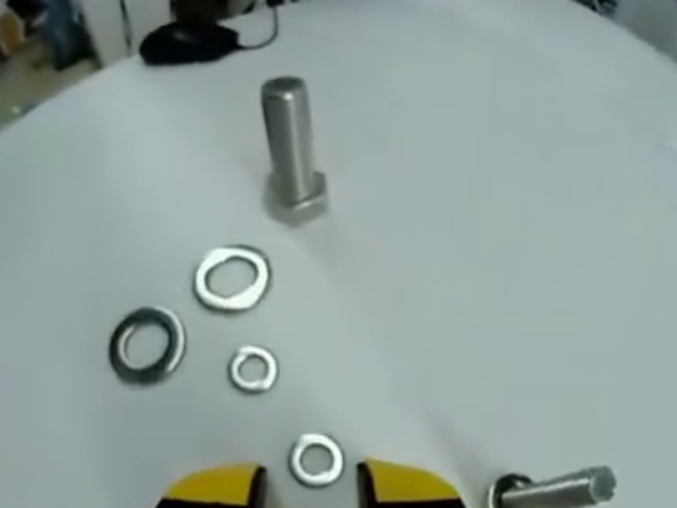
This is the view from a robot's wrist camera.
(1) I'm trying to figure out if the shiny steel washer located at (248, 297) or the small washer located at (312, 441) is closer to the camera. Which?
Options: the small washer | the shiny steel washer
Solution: the small washer
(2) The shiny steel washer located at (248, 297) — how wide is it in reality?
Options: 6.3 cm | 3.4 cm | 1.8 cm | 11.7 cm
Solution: 3.4 cm
